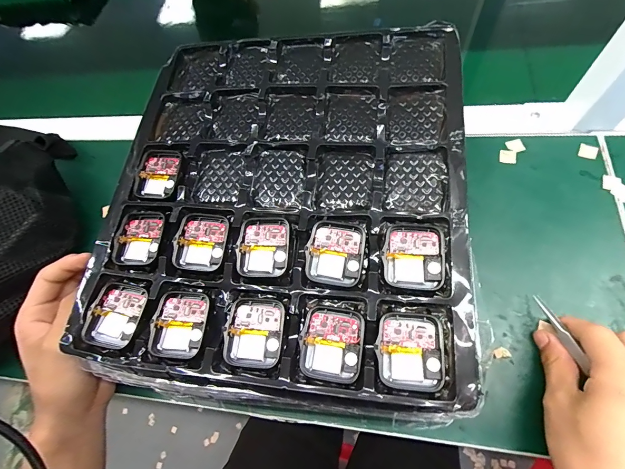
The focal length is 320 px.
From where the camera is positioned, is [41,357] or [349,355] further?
[41,357]

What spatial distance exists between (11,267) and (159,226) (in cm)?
18.2

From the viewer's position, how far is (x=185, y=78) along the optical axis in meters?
0.307

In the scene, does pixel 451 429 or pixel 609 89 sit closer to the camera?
pixel 451 429

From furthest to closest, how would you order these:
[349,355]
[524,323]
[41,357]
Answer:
[524,323]
[41,357]
[349,355]

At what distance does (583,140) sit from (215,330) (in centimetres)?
40.4

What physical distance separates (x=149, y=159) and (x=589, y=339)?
358 millimetres

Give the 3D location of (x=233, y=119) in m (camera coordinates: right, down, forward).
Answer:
(-0.068, -0.098, 0.274)

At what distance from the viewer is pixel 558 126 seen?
0.343 m

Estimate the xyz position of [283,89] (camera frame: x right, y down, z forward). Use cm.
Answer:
(-2.6, -12.7, 27.9)

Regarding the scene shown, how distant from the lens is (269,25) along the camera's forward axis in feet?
3.391

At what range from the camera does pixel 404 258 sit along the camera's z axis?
0.209 metres

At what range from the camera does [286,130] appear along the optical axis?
0.856 feet

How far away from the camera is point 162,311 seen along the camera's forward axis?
21.6 cm

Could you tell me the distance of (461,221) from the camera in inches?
8.11

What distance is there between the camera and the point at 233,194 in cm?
24.9

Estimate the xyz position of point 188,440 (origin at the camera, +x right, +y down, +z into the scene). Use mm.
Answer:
(-353, 586, 909)

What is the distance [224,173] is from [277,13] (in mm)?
1010

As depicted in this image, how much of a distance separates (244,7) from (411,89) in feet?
3.137

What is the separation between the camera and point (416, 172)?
0.755 feet

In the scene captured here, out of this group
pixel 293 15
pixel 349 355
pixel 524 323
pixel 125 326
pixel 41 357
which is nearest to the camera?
pixel 349 355

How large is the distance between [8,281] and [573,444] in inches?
18.54
